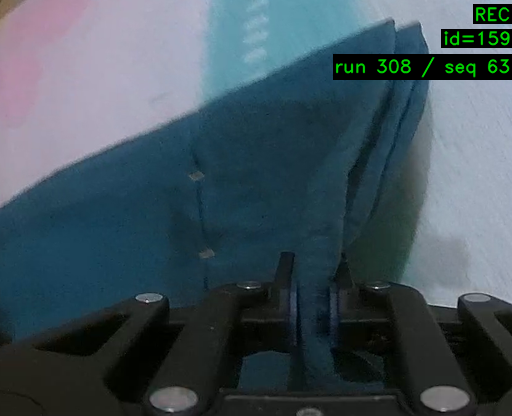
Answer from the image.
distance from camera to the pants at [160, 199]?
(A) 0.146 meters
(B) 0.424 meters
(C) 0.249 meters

C

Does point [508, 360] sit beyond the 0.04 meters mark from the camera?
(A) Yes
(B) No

A

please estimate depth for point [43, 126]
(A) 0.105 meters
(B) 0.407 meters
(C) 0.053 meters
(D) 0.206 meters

B

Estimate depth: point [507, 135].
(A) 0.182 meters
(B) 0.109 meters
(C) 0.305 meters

A

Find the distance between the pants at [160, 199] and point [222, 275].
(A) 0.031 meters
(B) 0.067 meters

B

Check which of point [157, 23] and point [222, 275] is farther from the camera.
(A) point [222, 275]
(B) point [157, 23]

B

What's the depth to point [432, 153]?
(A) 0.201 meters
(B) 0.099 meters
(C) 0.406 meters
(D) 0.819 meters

A

